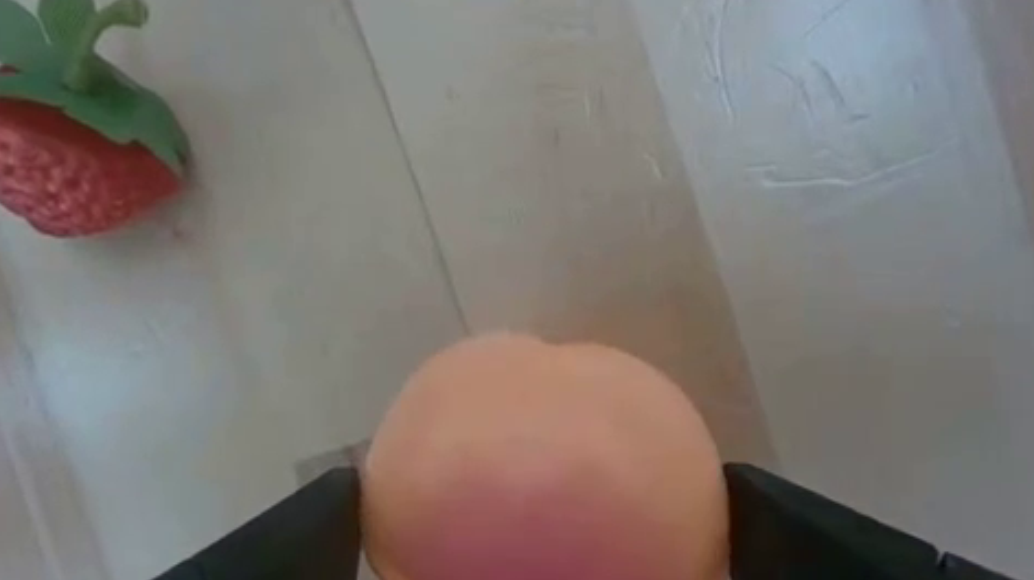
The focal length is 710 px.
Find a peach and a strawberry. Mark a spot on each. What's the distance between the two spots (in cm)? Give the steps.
Peach: at (546, 506), depth ≈ 8.8 cm
Strawberry: at (79, 136), depth ≈ 11.2 cm
Gap across the image ≈ 8.9 cm
Depth gap = 11.2 − 8.8 = 2.4 cm
Straight-line distance = √(gap across the image² + depth gap²) = √(8.9² + 2.4²) = 9.2 cm
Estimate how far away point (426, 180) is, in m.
0.126
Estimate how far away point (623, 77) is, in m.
0.116
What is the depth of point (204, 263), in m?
0.140
